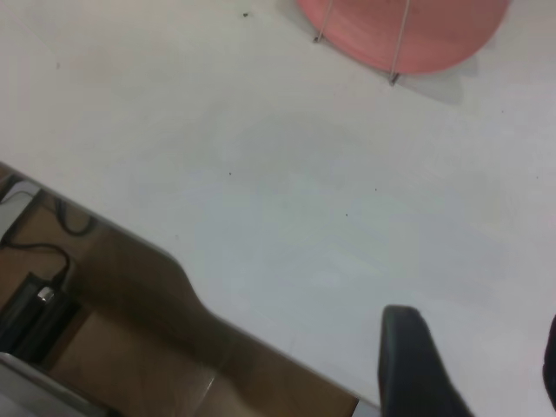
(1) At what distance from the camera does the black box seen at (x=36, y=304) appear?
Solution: I'd say 123.2 cm.
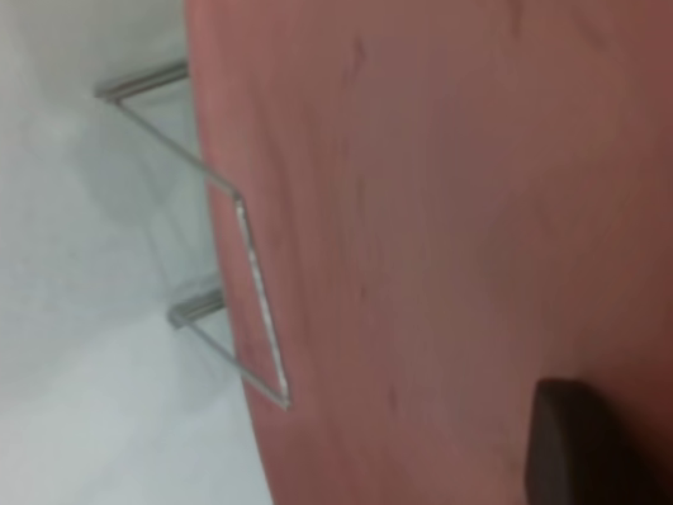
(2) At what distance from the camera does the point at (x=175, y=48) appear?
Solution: I'd say 26.7 cm.
